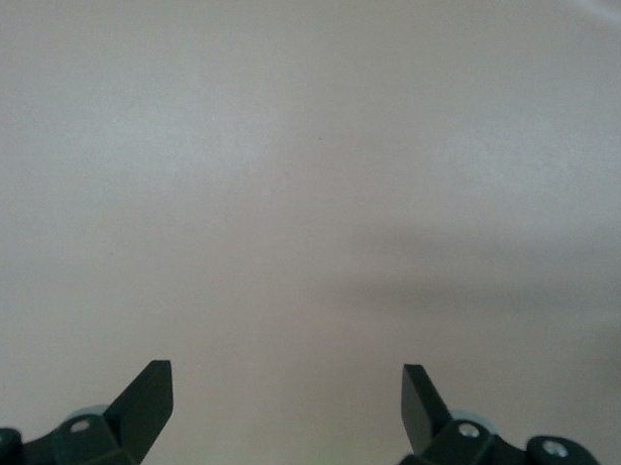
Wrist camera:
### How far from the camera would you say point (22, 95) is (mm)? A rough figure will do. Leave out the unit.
603

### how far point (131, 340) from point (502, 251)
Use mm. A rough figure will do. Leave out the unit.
633

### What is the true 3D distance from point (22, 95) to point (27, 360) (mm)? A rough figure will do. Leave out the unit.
429

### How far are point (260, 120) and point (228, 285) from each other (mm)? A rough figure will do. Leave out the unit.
270

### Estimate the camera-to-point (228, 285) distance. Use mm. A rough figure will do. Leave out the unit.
640

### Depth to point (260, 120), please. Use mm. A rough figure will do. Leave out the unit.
615

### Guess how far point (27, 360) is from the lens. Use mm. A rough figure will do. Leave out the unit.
646

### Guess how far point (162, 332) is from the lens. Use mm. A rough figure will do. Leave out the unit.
646

